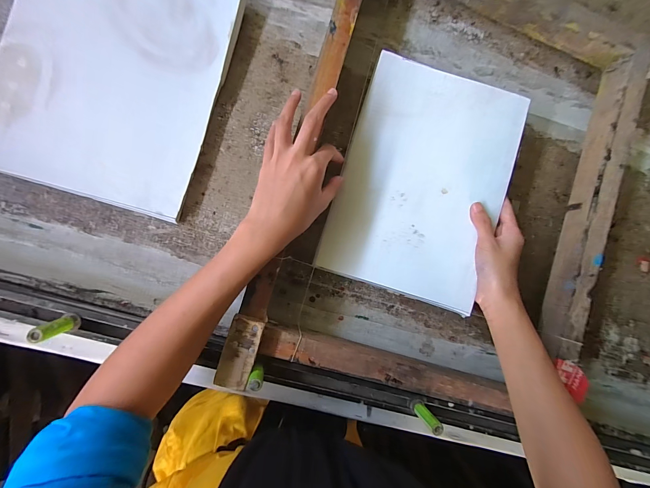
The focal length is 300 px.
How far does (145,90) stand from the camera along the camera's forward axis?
0.333 metres

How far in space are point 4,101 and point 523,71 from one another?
2.021 ft

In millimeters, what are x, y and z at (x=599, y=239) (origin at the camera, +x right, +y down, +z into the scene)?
(335, -6, 368)

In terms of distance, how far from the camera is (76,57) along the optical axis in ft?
1.051

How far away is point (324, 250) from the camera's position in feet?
1.169

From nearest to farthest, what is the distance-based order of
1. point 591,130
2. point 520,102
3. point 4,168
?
point 4,168, point 520,102, point 591,130

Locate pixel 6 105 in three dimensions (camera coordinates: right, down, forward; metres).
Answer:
(-0.327, -0.142, 0.309)

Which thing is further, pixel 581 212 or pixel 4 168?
pixel 581 212

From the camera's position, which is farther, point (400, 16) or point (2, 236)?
point (400, 16)

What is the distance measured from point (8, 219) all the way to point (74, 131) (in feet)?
0.385

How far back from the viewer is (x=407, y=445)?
105.4cm

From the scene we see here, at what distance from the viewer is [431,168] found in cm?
37.0

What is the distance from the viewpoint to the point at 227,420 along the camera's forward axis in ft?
1.244

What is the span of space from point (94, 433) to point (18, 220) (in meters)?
0.256

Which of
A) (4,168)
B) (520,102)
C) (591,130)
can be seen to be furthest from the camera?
(591,130)

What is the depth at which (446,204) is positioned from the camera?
36.5cm

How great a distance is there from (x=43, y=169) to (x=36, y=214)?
1.97 inches

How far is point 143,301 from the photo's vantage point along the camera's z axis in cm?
34.0

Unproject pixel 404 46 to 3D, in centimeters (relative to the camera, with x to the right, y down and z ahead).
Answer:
(10.2, -25.6, 38.9)

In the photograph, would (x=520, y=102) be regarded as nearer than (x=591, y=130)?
Yes

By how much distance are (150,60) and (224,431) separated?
438 mm

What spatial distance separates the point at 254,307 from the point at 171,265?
117 mm

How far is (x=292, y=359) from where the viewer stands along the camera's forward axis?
0.314 m
